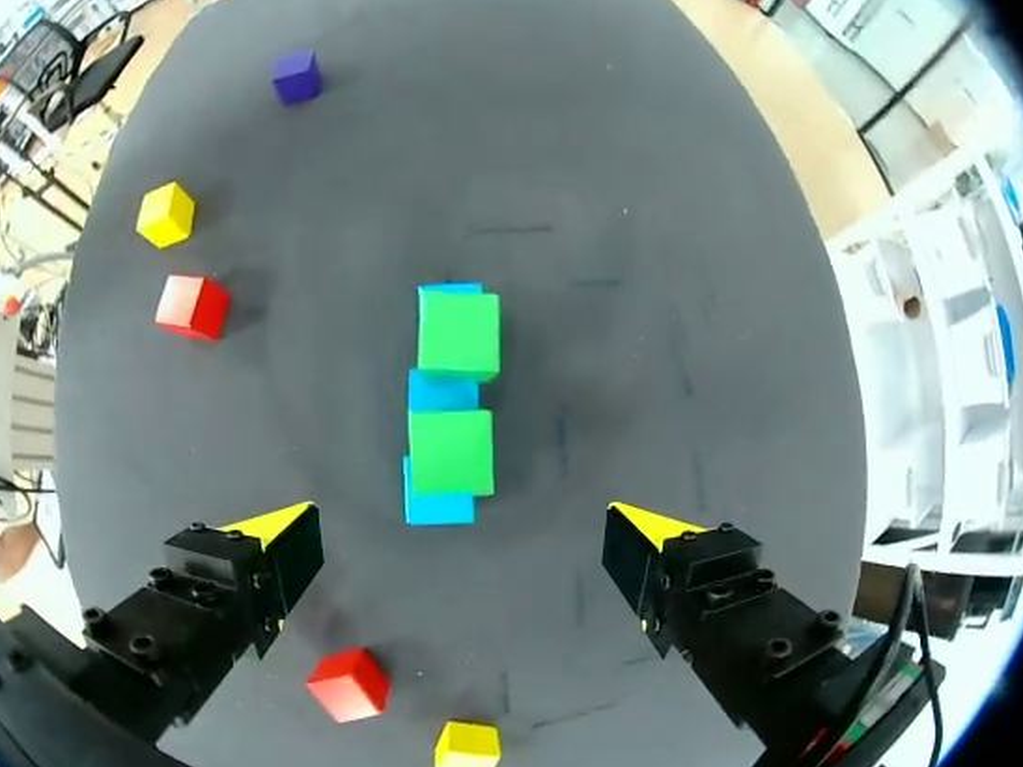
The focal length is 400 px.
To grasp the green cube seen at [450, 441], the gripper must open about 28mm.
